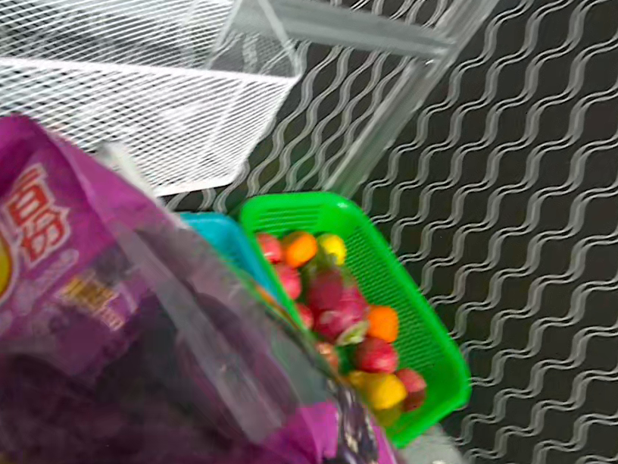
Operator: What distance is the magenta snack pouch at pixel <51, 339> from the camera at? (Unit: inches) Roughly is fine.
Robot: 5
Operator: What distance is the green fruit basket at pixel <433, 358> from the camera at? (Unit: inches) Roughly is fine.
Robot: 31
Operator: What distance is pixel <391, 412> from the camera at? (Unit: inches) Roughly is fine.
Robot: 27
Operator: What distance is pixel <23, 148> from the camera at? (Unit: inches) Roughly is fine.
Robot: 5
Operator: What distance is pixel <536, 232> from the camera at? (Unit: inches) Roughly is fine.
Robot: 28
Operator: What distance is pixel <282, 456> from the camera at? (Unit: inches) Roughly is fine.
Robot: 4
